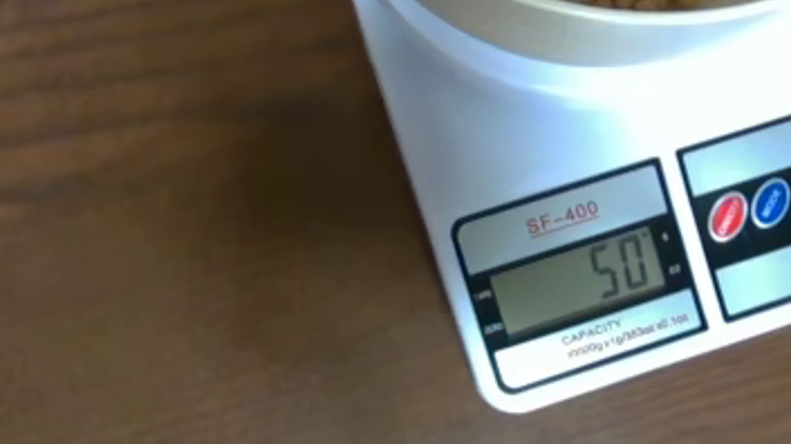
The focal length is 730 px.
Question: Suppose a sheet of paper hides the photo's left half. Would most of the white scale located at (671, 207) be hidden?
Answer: no

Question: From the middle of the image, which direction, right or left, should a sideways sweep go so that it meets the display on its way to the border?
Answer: right

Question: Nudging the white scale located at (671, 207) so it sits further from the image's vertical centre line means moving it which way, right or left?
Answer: right

